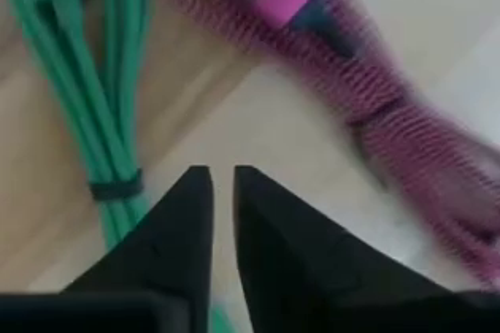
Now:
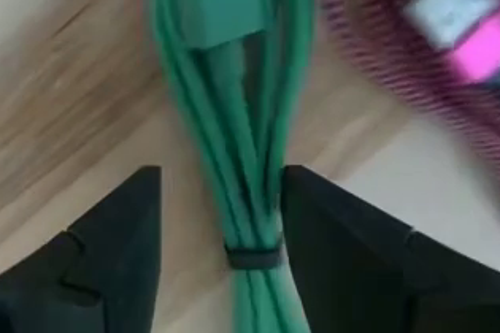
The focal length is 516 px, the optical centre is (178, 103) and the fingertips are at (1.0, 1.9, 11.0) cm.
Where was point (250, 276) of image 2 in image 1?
[110, 207]
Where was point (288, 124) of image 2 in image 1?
[131, 68]
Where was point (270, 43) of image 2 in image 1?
out of view
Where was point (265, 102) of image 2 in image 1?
[110, 49]
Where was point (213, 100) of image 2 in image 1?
[64, 50]
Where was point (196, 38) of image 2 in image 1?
out of view
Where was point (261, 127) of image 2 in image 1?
[108, 73]
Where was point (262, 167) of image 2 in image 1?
[114, 110]
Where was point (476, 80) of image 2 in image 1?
[287, 22]
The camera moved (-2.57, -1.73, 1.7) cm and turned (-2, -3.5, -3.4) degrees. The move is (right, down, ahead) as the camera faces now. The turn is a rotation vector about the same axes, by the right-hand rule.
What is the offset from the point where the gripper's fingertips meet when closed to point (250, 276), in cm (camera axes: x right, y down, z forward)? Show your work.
Match in image 1: (110, 207)
Lens distortion: small
Corrected for the turn = (110, 207) rotated by (2, 3.5, 3.4) degrees = (137, 185)
Disparity in x = 137 − 250 = -113 px
Pixels from centre = 137 − 178 = -41 px
Depth = (focal length × move right − pixels from centre × move ahead) ÷ disparity = (516 × (-2.57) − (-41) × 1.7) ÷ (-113) = (-1326.12 − (-69.7)) ÷ (-113) = -1256.42 ÷ (-113) = 11.1 cm
Right of the camera = (x − centre x) × depth ÷ focal length = (250 − 178) × 11.1 ÷ 516 = 1.5 cm
Down from the camera = (y − centre y) × depth ÷ focal length = (276 − 103) × 11.1 ÷ 516 = 3.7 cm
Offset = (right, down, depth) − fingertips = (1.5, 3.7, 11.1) − (1.0, 1.9, 11.0) = (0.5, 1.8, 0.1) cm
Would closing now pinch that exact spot? no
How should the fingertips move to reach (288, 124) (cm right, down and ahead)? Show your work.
Match in image 1: (131, 68)
Lens distortion: small
Corrected for the turn = (131, 68) rotated by (2, 3.5, 3.4) degrees = (165, 48)
Disparity in x = 165 − 288 = -123 px
Pixels from centre = 165 − 178 = -13 px
Depth = (focal length × move right − pixels from centre × move ahead) ÷ disparity = (516 × (-2.57) − (-13) × 1.7) ÷ (-123) = (-1326.12 − (-22.1)) ÷ (-123) = -1304.02 ÷ (-123) = 10.6 cm
Right of the camera = (x − centre x) × depth ÷ focal length = (288 − 178) × 10.6 ÷ 516 = 2.3 cm
Down from the camera = (y − centre y) × depth ÷ focal length = (124 − 103) × 10.6 ÷ 516 = 0.4 cm
Offset = (right, down, depth) − fingertips = (2.3, 0.4, 10.6) − (1.0, 1.9, 11.0) = (1.3, -1.5, -0.4) cm
Would closing now pinch that exact spot? maybe
